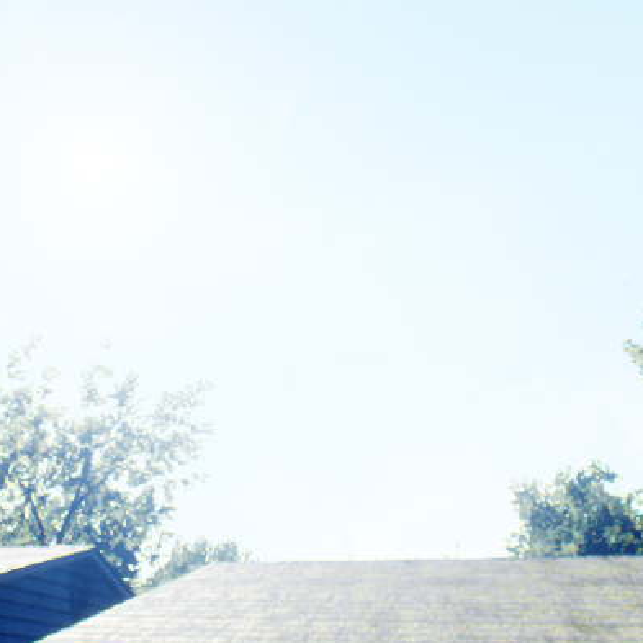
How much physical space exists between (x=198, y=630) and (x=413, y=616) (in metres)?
3.60

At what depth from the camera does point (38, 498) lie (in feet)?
129

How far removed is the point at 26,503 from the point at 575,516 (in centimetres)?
6062

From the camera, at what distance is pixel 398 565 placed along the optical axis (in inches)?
537

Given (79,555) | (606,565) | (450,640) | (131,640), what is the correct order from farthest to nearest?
(79,555) > (606,565) > (131,640) > (450,640)

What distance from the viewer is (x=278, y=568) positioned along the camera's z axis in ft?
46.3

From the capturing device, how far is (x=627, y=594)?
10.1 metres

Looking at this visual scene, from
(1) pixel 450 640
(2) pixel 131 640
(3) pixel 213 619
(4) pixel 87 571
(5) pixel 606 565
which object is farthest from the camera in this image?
(4) pixel 87 571

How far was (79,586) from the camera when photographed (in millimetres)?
14020

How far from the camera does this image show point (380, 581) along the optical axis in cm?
1210

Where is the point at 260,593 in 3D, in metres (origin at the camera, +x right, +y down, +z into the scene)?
(-1.37, 5.59, 11.70)

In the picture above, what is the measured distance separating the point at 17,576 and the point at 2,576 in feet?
1.34

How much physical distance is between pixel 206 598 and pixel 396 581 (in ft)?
13.1

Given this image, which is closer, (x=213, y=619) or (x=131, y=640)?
(x=131, y=640)

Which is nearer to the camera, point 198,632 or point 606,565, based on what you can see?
point 198,632

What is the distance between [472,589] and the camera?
11.0 meters

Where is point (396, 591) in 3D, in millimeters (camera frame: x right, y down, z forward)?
(1385, 5211, 11206)

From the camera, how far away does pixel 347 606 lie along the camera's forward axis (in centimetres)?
1035

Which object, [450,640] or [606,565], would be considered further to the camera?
[606,565]

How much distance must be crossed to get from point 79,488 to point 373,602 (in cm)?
3261

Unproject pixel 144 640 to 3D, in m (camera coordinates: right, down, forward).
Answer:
(-2.95, 5.11, 9.01)

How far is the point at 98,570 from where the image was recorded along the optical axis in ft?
47.8

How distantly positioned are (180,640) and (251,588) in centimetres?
341
